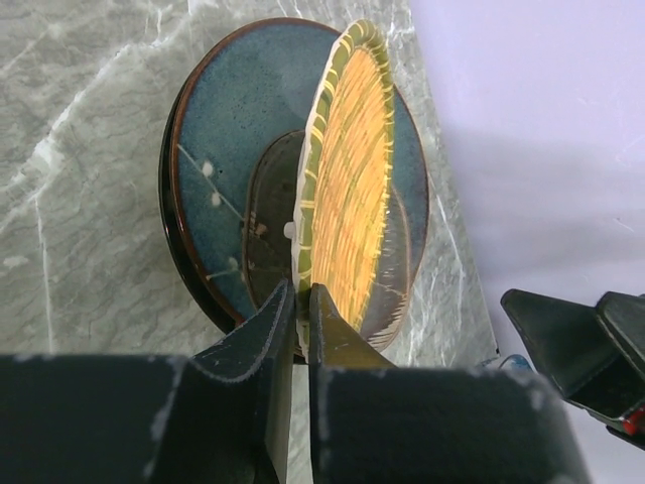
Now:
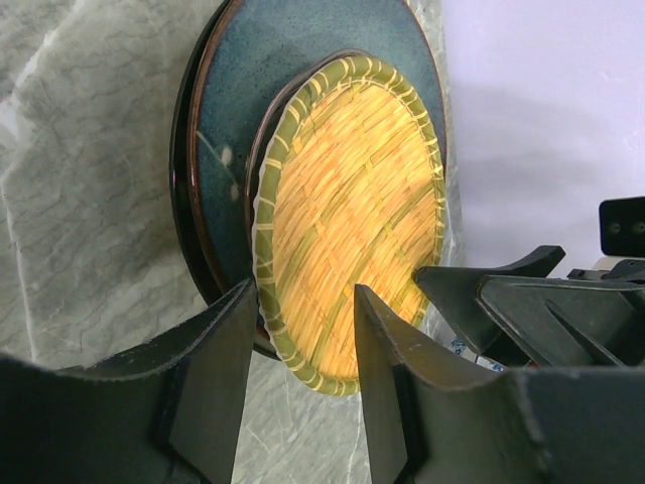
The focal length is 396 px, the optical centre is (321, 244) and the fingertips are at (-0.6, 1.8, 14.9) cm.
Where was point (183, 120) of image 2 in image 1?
[169, 138]
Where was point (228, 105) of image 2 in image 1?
[208, 129]
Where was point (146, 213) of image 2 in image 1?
[148, 226]
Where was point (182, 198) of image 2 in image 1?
[168, 203]
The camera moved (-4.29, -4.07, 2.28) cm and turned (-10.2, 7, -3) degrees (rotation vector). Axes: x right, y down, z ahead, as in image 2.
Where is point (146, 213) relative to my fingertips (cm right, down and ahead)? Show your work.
Match in image 1: (148, 226)
Lens distortion: small
Corrected for the turn = (148, 226) rotated by (10.2, -7, 3) degrees = (84, 139)
Shift in y = 139 - 213 = -74 px
Pixels from centre = 139 - 244 = -105 px
Depth = (focal length * move down - pixels from centre * move ahead) / shift = (396 * (-4.07) - (-105) * 2.28) / (-74) = (-1611.72 - (-239.4)) / (-74) = -1372.32 / (-74) = 18.5 cm
Right of the camera = (x - centre x) * depth / focal length = (146 - 321) * 18.5 / 396 = -8.2 cm
Down from the camera = (y - centre y) * depth / focal length = (213 - 244) * 18.5 / 396 = -1.4 cm
Offset = (right, down, depth) - fingertips = (-8.2, -1.4, 18.5) - (-0.6, 1.8, 14.9) = (-7.6, -3.2, 3.6) cm
Between the fingers? no
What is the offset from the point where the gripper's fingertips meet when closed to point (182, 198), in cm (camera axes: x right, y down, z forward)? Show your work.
Match in image 1: (168, 203)
Lens distortion: small
Corrected for the turn = (168, 203) rotated by (10.2, -7, 3) degrees = (107, 115)
Shift in y = 115 - 198 = -83 px
Pixels from centre = 115 - 244 = -129 px
Depth = (focal length * move down - pixels from centre * move ahead) / shift = (396 * (-4.07) - (-129) * 2.28) / (-83) = (-1611.72 - (-294.12)) / (-83) = -1317.6 / (-83) = 15.9 cm
Right of the camera = (x - centre x) * depth / focal length = (182 - 321) * 15.9 / 396 = -5.6 cm
Down from the camera = (y - centre y) * depth / focal length = (198 - 244) * 15.9 / 396 = -1.8 cm
Offset = (right, down, depth) - fingertips = (-5.6, -1.8, 15.9) - (-0.6, 1.8, 14.9) = (-5.0, -3.6, 1.0) cm
Between the fingers? no
